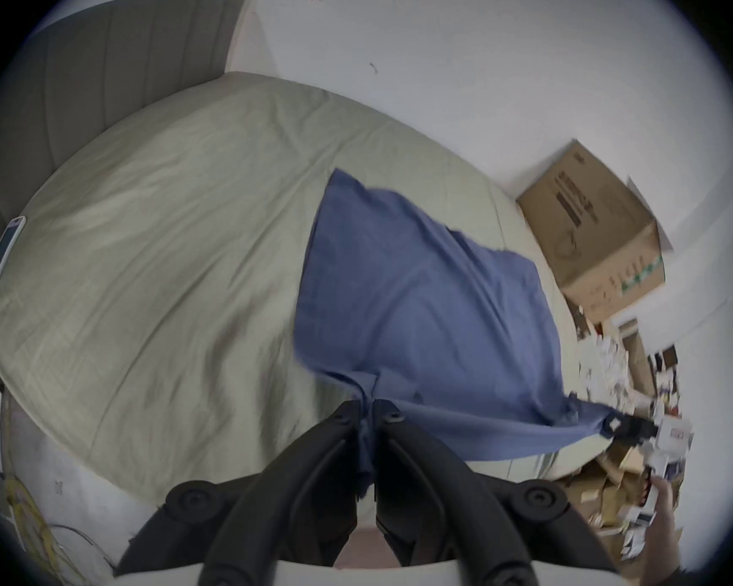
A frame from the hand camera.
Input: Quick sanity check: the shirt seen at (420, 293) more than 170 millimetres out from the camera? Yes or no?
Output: yes
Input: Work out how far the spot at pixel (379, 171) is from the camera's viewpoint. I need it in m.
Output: 0.488 metres
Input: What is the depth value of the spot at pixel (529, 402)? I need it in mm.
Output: 331 millimetres
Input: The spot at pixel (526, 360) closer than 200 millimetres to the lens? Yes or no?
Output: no
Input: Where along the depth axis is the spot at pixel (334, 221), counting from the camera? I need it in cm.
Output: 34.2 centimetres
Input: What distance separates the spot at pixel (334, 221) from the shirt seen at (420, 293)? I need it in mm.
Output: 163 millimetres
